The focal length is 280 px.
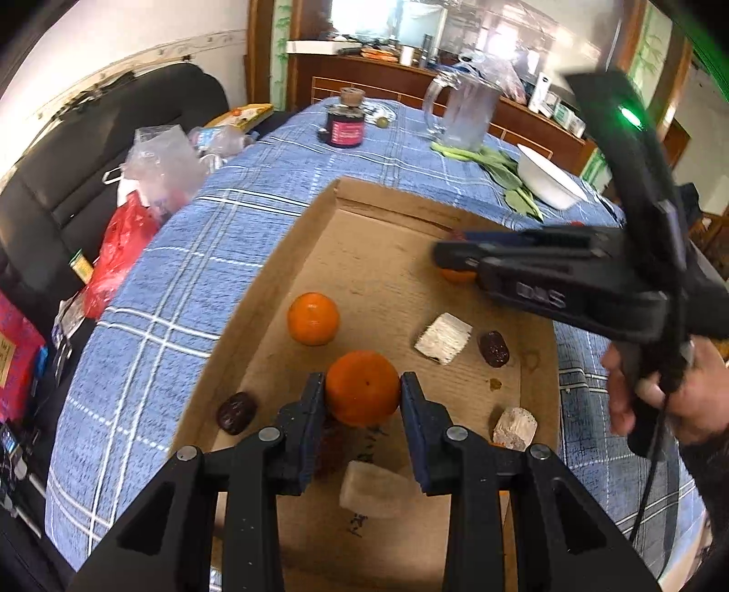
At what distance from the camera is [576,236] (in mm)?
130

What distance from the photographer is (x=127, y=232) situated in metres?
0.41

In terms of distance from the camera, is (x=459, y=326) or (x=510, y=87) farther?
(x=510, y=87)

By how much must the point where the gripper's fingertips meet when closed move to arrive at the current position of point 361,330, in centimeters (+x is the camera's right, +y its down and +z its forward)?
(-0.1, -1.8, 6.2)

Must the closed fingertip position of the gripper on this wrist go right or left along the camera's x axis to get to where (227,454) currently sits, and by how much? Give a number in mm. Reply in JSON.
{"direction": "left", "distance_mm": 41}

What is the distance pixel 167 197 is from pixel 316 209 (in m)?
0.53

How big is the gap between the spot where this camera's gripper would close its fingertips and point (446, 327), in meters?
0.07

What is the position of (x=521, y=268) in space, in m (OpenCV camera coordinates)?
(0.059, -0.014, 0.092)

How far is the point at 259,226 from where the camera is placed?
9.36 inches

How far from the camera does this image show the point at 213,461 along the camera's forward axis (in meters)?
0.07

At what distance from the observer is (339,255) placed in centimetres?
23.1

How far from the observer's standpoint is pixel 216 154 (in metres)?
0.69

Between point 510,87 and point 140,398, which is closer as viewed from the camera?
point 140,398

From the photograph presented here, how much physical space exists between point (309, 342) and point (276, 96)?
147.0 centimetres

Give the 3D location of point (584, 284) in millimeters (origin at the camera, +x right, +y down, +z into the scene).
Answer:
(75, -8, 73)

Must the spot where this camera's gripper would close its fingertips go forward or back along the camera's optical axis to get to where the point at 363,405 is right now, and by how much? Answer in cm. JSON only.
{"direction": "back", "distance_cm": 2.4}

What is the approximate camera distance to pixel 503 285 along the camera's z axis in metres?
0.10

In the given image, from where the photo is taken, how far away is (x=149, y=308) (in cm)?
16.8

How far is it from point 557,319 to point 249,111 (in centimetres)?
127.2

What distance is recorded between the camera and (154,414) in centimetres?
13.3

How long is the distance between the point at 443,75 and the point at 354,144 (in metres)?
0.19

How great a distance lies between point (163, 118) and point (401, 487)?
117.4 centimetres

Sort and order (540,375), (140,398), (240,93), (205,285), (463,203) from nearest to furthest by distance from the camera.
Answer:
(140,398)
(540,375)
(205,285)
(463,203)
(240,93)

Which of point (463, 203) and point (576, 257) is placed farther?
point (463, 203)

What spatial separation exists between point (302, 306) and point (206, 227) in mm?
143

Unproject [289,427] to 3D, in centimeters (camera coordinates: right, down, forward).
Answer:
(-2.3, 3.8, 8.1)

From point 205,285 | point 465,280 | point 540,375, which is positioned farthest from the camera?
point 465,280
